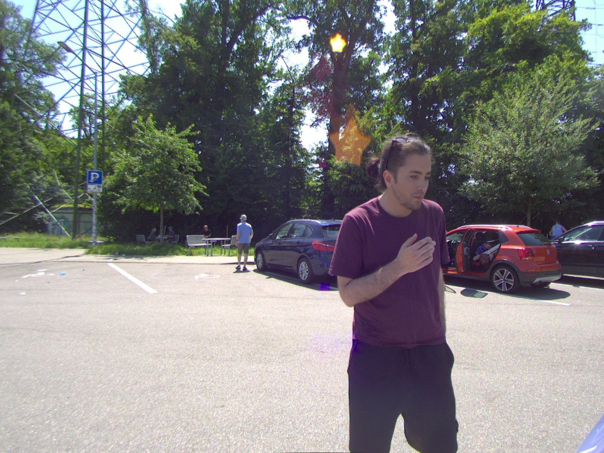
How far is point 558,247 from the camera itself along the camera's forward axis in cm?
812

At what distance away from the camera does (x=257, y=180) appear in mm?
27062

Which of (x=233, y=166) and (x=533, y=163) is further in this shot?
(x=233, y=166)

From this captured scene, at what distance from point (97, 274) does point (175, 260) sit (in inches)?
140

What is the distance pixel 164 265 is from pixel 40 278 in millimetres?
3558

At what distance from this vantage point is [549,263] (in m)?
7.85

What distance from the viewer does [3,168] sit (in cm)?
2804

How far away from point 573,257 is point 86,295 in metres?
11.4

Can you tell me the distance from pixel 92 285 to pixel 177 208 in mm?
10059

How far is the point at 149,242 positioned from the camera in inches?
909

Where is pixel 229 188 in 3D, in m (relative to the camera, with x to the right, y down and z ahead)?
(-4.89, -2.47, 25.64)

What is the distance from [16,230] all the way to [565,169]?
53.3 metres

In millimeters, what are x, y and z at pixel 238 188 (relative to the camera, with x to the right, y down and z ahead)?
(-4507, -2653, 26958)

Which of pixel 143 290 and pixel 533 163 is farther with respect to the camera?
pixel 533 163

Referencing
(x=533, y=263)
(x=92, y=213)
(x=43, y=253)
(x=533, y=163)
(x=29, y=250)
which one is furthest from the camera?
(x=92, y=213)

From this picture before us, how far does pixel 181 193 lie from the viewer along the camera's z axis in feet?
59.8

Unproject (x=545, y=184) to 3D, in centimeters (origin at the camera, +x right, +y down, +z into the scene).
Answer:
(1060, -177, 1575)

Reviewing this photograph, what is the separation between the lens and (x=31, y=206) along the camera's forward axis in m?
46.2

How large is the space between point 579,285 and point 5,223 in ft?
177

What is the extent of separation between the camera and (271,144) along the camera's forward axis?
27705 mm

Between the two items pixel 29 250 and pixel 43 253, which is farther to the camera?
pixel 29 250

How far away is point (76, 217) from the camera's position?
3834cm

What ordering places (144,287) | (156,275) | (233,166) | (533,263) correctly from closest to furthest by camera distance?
(533,263), (144,287), (156,275), (233,166)
